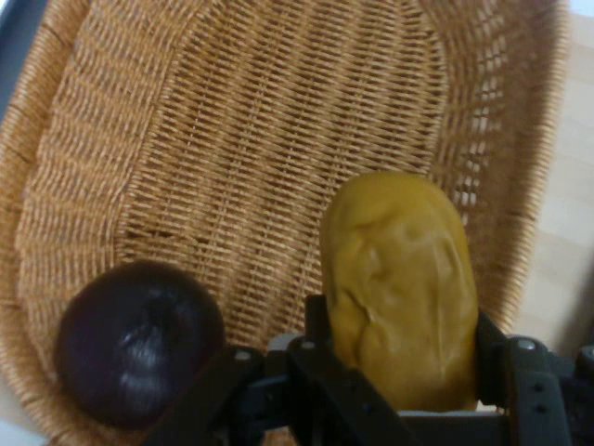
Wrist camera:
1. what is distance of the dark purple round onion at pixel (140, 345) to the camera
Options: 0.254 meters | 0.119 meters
0.254 meters
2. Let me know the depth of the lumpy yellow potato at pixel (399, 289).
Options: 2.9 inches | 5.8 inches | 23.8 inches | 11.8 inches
5.8 inches
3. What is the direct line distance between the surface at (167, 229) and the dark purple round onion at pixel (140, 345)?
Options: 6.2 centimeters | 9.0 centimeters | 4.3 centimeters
9.0 centimeters
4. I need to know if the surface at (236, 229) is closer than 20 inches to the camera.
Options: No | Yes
Yes
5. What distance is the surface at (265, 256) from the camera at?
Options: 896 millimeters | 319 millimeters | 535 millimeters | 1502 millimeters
319 millimeters
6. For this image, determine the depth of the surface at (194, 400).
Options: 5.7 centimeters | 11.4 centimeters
11.4 centimeters
